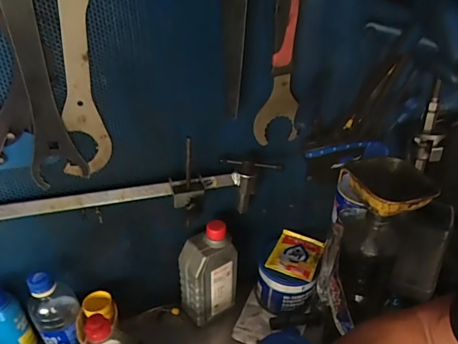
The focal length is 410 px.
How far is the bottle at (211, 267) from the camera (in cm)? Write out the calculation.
Endpoints: (208, 221), (216, 317)
Actual span ≈ 15.5 cm
Apparent span = √((216 − 208)² + (317 − 221)²) = 96 px
Depth = focal length × actual span / apparent span = 410 × 15.5 / 96 = 66.2 cm
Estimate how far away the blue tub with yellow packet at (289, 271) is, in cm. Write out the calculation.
Endpoints: (296, 232), (277, 315)
Actual span ≈ 14.9 cm
Apparent span = √((296 − 277)² + (315 − 232)²) = 85 px
Depth = focal length × actual span / apparent span = 410 × 14.9 / 85 = 71.9 cm
